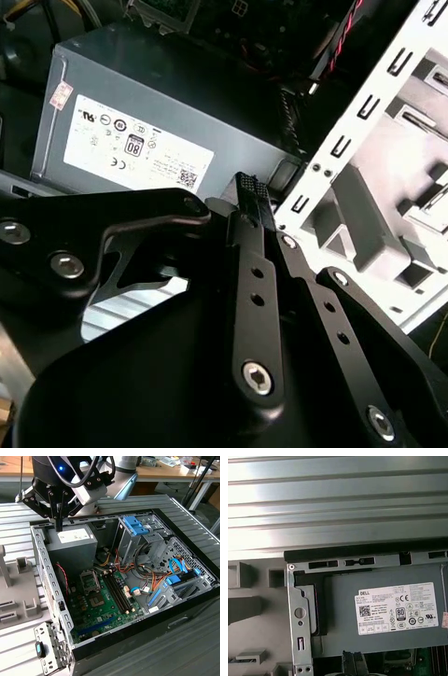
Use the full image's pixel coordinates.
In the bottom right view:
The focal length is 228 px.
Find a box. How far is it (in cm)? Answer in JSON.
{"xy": [385, 612], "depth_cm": 21.7}
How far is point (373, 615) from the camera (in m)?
0.216
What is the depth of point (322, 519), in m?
0.383
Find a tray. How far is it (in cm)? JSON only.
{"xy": [230, 607], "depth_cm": 24.4}
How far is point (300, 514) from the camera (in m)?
0.383
